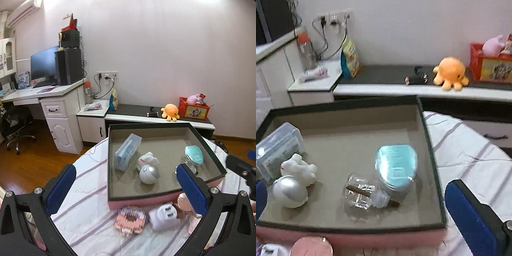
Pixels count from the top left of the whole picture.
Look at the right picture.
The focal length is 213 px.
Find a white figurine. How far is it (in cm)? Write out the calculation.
Position in the image: (299, 169)
Edge pixels: (283, 161), (316, 176)
Size in pixels = sqrt((316 - 283)^2 + (176 - 161)^2) = 36 px
True size: about 5.0 cm
Depth = focal length * true size / size in pixels = 213 * 5.0 / 36 = 29.6 cm
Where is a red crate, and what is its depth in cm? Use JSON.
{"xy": [498, 66], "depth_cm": 95.0}
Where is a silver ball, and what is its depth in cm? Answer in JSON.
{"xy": [289, 190], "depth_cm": 25.2}
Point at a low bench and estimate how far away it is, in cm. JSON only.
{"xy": [427, 89], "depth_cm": 105.4}
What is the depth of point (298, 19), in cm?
136.2
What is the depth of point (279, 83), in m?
1.209
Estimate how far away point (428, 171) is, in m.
0.256
